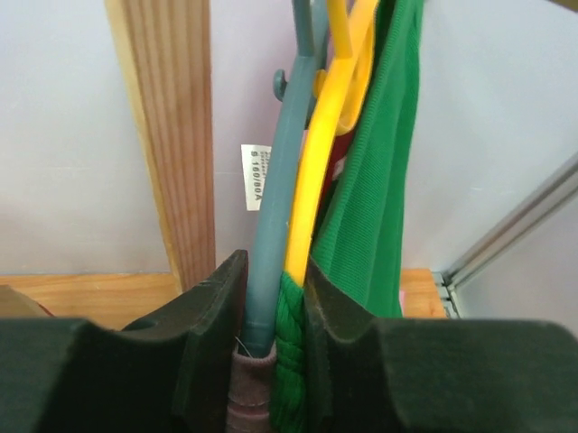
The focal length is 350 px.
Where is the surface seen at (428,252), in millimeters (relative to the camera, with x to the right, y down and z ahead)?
(254, 68, 626)

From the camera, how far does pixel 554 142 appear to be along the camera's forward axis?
0.421 meters

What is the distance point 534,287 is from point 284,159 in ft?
1.815

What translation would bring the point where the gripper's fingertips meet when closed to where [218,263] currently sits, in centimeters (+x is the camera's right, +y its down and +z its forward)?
(-10.7, 6.3, 43.6)

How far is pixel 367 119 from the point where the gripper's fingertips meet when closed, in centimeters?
8.0

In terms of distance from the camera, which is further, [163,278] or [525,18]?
[163,278]

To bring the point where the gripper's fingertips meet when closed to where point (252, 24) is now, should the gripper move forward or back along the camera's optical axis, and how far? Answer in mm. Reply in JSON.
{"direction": "forward", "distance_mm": 129}

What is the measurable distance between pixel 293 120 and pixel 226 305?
0.070m

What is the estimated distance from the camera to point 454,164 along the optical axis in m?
0.439

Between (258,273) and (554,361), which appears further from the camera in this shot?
(258,273)

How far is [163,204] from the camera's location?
25.3 centimetres

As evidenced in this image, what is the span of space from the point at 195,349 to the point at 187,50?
162 millimetres

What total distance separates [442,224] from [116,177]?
0.469m

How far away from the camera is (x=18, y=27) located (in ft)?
0.865

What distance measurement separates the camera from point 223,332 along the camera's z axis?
0.092 metres

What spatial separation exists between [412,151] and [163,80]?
311 mm

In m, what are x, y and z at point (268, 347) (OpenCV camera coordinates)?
(-0.006, 0.042, 0.110)

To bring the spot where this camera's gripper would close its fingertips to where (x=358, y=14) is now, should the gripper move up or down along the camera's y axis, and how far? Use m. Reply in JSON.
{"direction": "up", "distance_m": 0.099}

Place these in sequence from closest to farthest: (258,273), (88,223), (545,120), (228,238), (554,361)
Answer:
(554,361) → (258,273) → (545,120) → (88,223) → (228,238)

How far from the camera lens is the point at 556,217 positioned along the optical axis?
48.3 cm

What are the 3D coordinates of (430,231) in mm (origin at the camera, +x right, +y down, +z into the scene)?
(233, 28, 567)

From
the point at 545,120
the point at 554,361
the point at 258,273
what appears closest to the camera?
the point at 554,361

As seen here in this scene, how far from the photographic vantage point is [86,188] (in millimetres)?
411

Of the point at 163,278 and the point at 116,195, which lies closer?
the point at 116,195

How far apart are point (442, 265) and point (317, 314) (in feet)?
2.188

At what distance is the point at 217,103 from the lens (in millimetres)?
334

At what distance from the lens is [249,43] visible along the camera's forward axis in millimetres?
290
